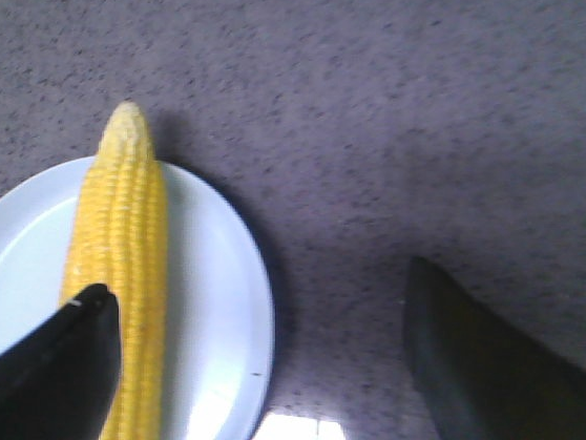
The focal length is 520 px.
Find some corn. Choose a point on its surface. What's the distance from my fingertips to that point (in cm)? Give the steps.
Where the fingertips would meet: at (268, 317), depth ≈ 11.7 cm
Corn: at (119, 237), depth ≈ 22.6 cm
Ahead = object depth - fingertip depth = 22.6 - 11.7 = 10.9 cm
Right of the fingertips ≈ -6.2 cm
Down from the fingertips ≈ -0.5 cm
Total distance = sqrt(ahead^2 + right^2 + down^2) = sqrt(10.9^2 + (-6.2)^2 + (-0.5)^2) = 12.5 cm
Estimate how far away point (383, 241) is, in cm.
25.1
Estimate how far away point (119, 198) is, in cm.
23.1
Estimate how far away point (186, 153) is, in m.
0.285
